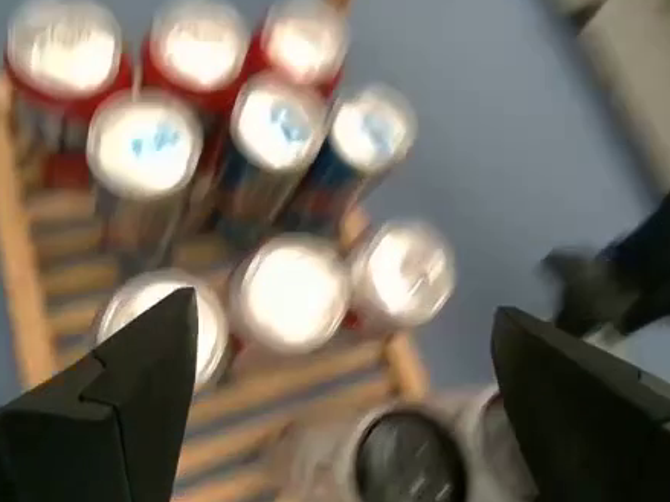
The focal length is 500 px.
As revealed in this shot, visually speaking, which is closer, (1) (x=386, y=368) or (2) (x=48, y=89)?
(2) (x=48, y=89)

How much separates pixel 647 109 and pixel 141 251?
609 mm

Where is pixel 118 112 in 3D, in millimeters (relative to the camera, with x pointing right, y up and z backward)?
(-103, 66, -229)

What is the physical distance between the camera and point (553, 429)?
85mm

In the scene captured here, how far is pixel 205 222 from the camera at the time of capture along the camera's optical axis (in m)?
0.351

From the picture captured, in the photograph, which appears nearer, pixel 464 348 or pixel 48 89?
pixel 48 89

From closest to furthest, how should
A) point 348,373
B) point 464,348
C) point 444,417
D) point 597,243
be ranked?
point 444,417, point 348,373, point 464,348, point 597,243

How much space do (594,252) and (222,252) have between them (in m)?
0.372

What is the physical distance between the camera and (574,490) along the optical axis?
8.0cm

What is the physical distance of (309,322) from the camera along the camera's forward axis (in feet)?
0.782

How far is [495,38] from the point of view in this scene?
558 millimetres

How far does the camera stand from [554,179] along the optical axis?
0.519 meters

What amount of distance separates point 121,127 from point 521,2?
54.7 cm

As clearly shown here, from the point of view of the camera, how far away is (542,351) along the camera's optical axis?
0.088 m

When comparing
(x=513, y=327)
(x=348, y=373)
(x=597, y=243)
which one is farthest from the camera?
(x=597, y=243)

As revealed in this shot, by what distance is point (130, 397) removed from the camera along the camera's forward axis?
63 mm

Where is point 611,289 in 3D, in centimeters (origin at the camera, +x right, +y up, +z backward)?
(18.2, -2.5, -33.2)

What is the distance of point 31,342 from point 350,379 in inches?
8.30

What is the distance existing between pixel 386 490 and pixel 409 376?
0.183 meters

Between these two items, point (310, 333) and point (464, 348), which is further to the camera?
point (464, 348)

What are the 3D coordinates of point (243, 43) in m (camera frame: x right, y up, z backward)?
(-0.052, 0.118, -0.276)

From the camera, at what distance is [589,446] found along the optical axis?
3.00 inches

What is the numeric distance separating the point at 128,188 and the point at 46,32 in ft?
0.324
